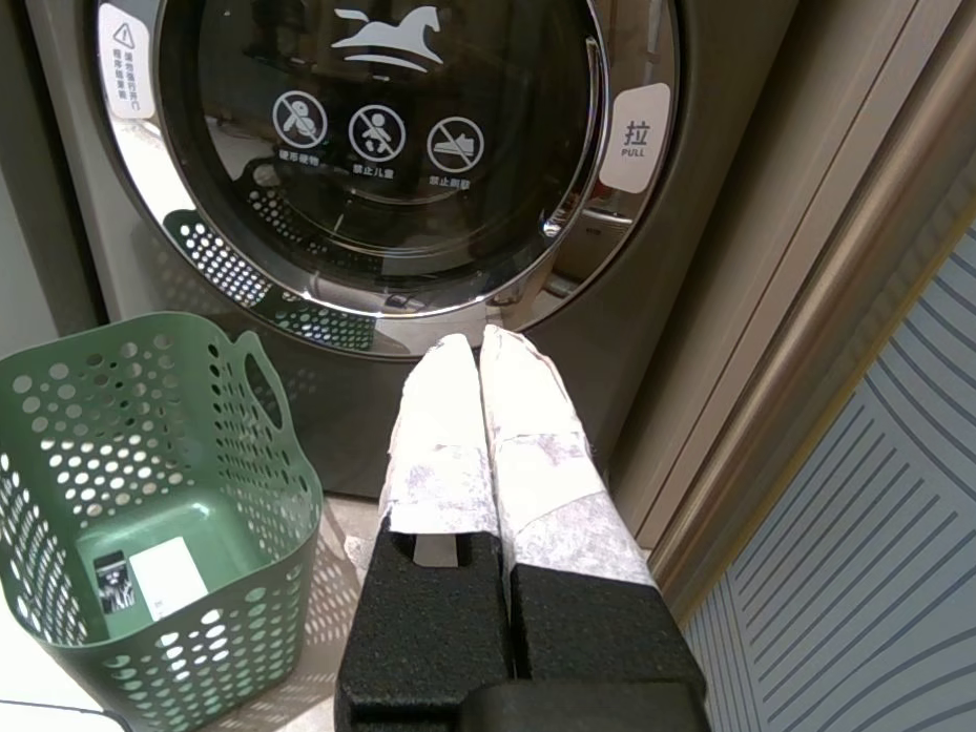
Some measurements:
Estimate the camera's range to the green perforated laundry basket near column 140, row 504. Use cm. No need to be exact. It's 95 cm away.
